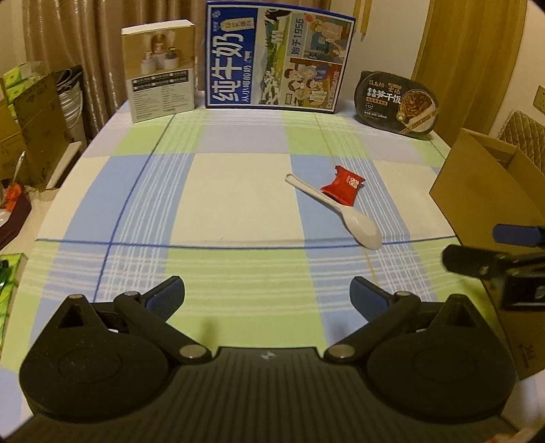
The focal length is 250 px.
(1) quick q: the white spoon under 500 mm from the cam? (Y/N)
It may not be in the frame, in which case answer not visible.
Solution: Y
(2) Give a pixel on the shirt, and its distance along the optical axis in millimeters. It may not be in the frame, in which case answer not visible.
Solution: not visible
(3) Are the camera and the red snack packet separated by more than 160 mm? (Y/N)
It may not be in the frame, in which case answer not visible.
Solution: Y
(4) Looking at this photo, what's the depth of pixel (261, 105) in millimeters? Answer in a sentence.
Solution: Seen from the camera, pixel (261, 105) lies at a depth of 481 mm.
